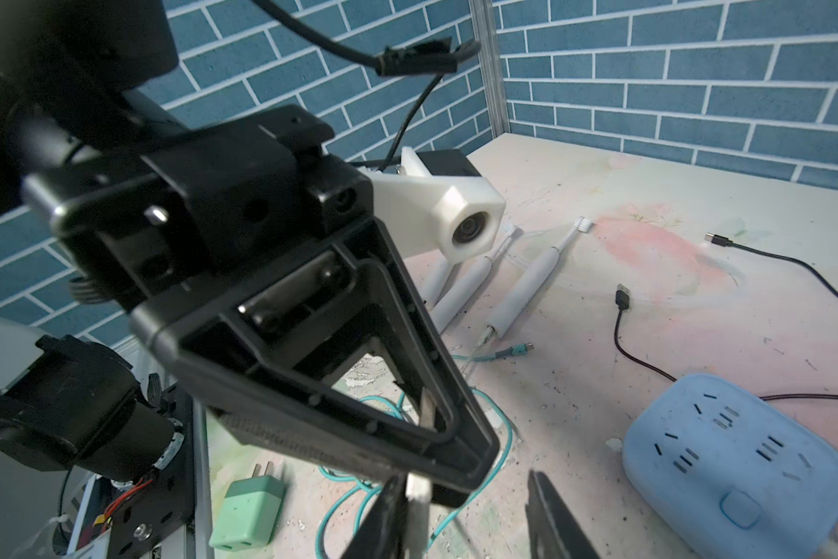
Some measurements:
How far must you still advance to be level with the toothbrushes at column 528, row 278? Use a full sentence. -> The along-axis distance from the fingertips to the toothbrushes at column 528, row 278 works out to 30.2cm.
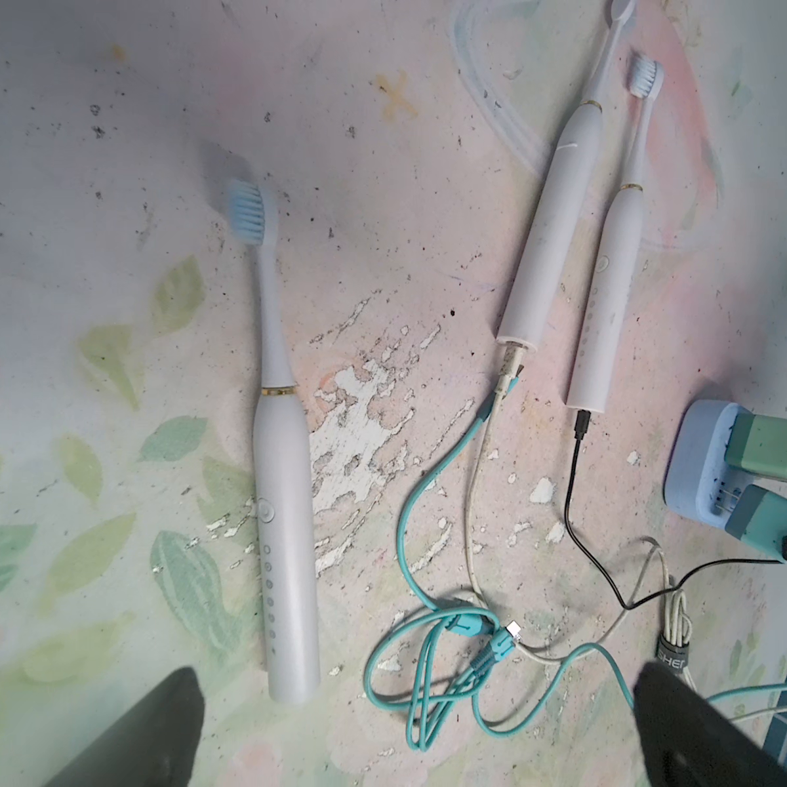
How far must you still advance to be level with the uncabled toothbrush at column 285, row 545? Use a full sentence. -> The along-axis distance from the fingertips to the uncabled toothbrush at column 285, row 545 works out to 8.5cm.
